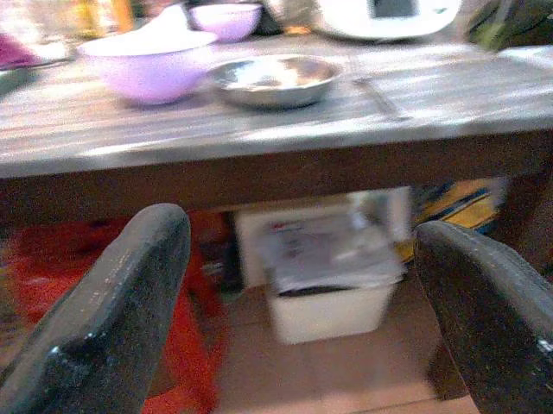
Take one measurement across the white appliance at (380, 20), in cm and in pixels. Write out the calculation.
Real span ≈ 27.5 cm
Edge pixels: (313, 20), (453, 20)
Apparent span = 453 − 313 = 140 px
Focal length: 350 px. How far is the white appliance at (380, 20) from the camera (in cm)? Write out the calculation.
Depth = focal length × real span / apparent span = 350 × 27.5 / 140 = 68.8 cm
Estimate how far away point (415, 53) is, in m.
0.637
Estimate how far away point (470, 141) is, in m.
0.375
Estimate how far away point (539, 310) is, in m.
0.060
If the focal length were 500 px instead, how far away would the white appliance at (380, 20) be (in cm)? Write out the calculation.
Depth = focal length × real span / apparent span = 500 × 27.5 / 140 = 98.2 cm
